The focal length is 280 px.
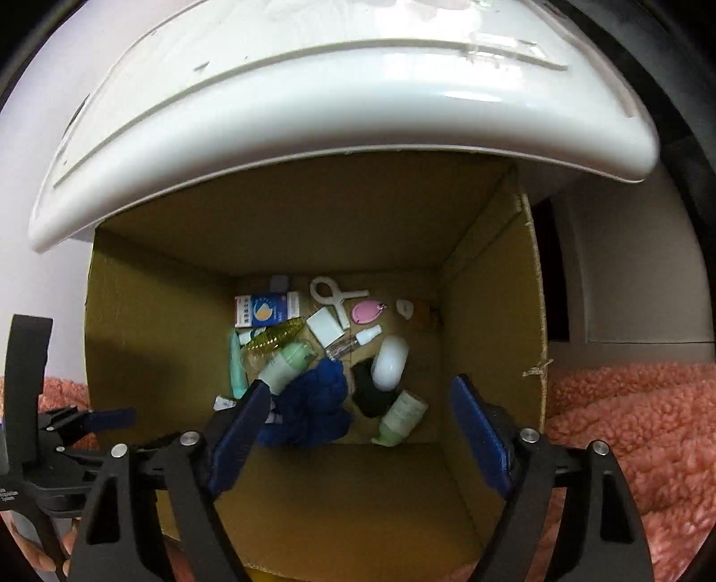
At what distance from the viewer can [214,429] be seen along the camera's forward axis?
7.1 cm

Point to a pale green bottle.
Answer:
(287, 365)

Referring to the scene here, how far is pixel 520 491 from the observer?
0.147 ft

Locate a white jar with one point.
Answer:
[390, 363]

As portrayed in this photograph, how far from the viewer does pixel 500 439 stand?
6.8cm

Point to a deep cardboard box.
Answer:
[492,323]

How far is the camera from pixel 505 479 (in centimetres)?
5.6

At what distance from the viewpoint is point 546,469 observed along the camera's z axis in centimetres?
5.0

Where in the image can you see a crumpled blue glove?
[318,403]

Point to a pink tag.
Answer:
[367,311]

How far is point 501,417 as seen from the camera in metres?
0.08

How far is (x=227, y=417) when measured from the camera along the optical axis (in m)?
0.08
